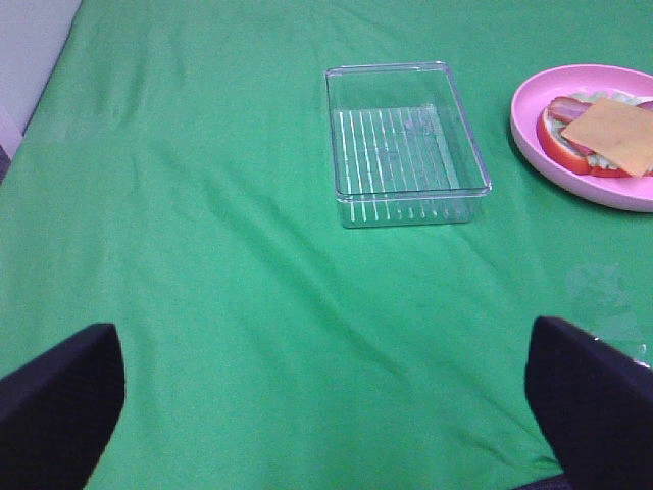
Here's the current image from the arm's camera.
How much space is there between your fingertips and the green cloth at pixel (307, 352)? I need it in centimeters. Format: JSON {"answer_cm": 27.2}
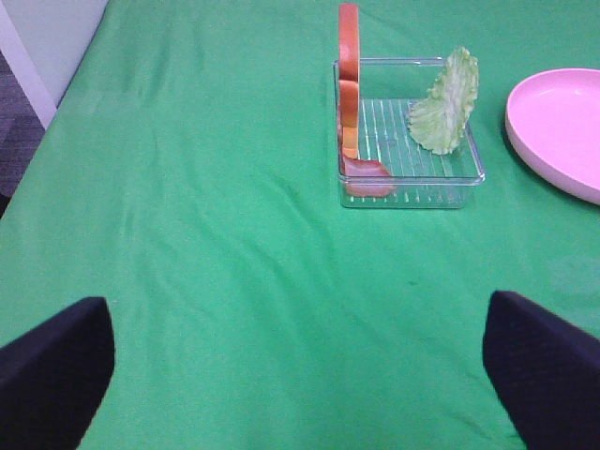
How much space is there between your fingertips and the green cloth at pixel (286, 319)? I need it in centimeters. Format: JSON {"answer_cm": 27.1}
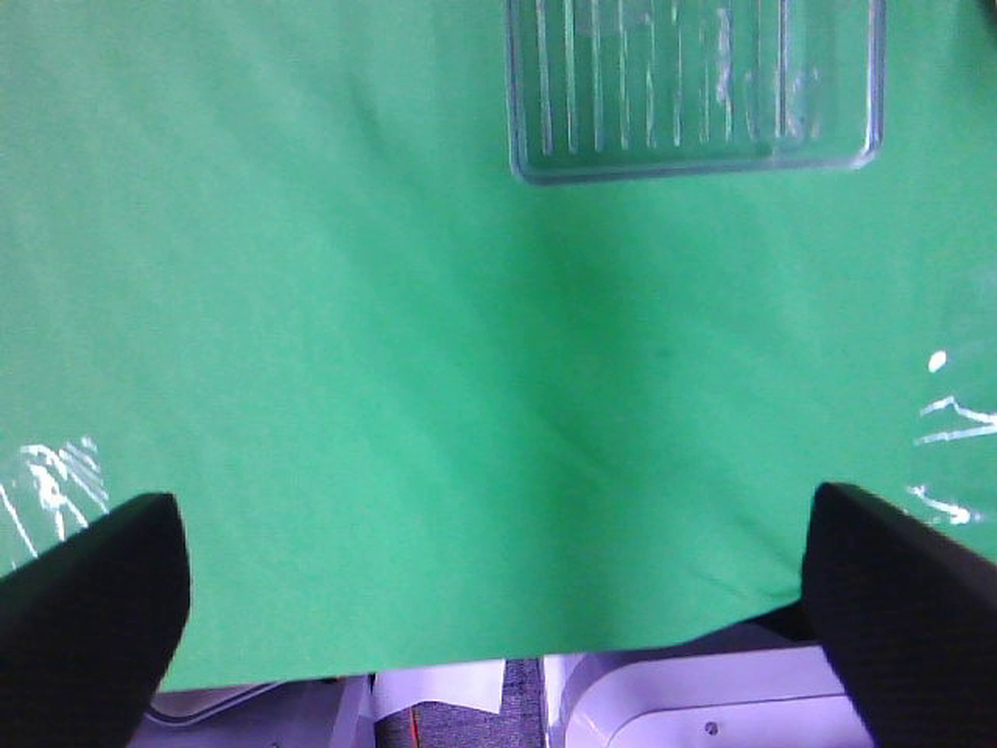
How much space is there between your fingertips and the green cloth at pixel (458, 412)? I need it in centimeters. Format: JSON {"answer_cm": 22.2}
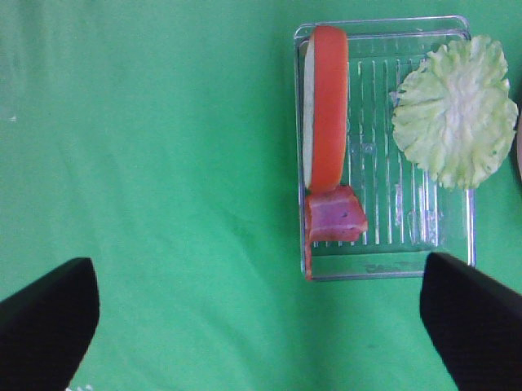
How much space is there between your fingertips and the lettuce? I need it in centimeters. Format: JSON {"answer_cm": 26.9}
